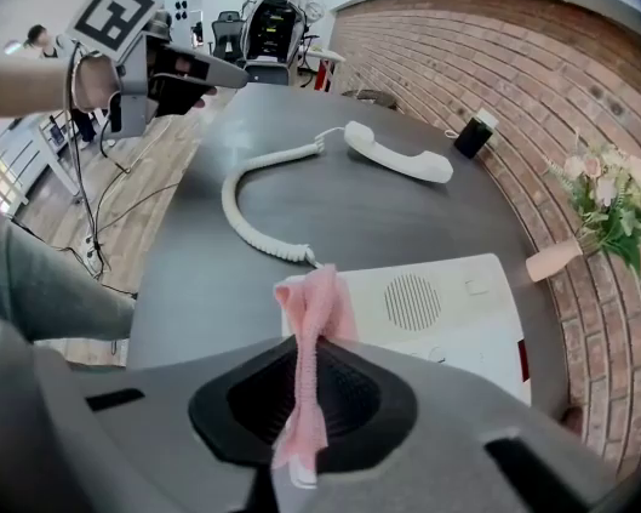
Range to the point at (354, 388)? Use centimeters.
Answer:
That's 7.0 cm.
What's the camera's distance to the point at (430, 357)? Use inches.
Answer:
It's about 4.4 in away.
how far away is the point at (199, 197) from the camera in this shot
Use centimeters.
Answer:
The camera is 17.6 cm from the point at (199, 197).
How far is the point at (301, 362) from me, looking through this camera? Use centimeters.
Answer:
Around 9.8 cm.
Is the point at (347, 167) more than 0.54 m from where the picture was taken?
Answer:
no
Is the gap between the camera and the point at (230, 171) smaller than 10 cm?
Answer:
no
